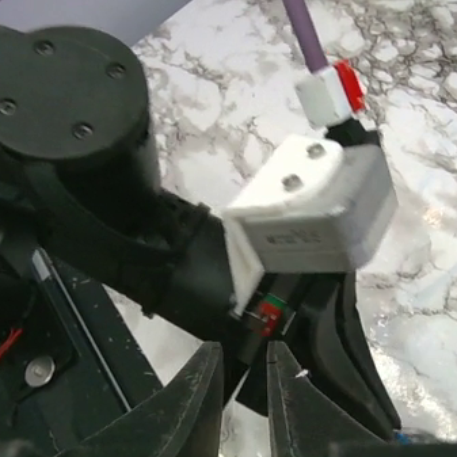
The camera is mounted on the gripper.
* **end effector to the red clip located at 347,75 axial (centimeters):** 9
* **the red clip located at 347,75 left or right of hand:** right
